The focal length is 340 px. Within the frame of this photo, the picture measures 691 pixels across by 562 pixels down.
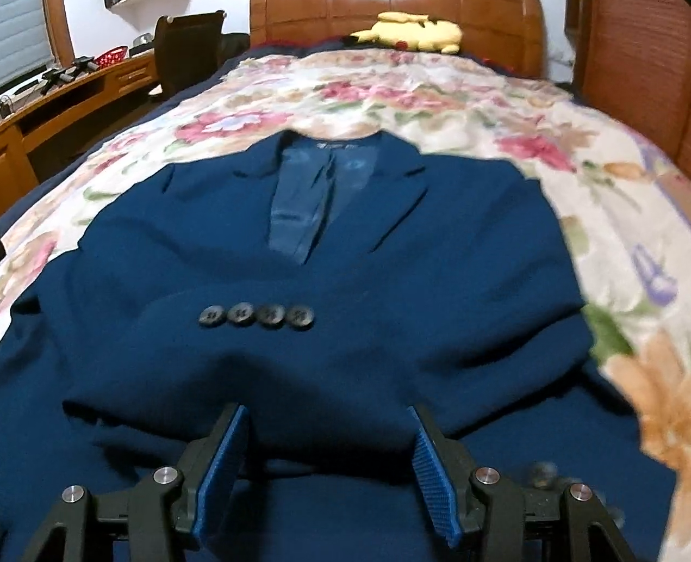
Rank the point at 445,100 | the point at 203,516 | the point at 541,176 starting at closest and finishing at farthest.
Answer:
the point at 203,516
the point at 541,176
the point at 445,100

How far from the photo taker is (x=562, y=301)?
0.496 feet

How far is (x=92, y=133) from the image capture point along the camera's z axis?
1.066 meters

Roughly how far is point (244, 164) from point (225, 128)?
227 millimetres

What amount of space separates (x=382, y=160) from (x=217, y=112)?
0.453 meters

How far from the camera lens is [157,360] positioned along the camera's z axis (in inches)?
4.35

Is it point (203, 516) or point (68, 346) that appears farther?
point (68, 346)

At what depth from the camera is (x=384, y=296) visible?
0.173m

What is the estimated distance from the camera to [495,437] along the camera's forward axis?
0.116m

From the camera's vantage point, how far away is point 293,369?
10.9cm

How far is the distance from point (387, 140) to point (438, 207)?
0.134 metres

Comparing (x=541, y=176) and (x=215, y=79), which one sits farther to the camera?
(x=215, y=79)

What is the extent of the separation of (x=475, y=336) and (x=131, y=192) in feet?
1.133

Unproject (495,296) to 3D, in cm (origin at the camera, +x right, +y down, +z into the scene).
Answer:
(7.6, 0.6, 16.0)

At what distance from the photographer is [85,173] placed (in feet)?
1.513

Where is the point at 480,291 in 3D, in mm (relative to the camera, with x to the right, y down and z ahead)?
(70, 4, 164)

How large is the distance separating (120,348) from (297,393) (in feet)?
0.276

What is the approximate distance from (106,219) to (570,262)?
0.368 meters

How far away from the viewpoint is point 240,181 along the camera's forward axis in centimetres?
31.6

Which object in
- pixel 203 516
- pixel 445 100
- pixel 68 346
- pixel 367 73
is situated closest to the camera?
pixel 203 516

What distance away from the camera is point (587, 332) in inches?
5.52

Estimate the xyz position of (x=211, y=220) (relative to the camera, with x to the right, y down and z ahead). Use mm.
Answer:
(-110, -52, 260)

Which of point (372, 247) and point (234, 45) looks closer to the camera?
point (372, 247)
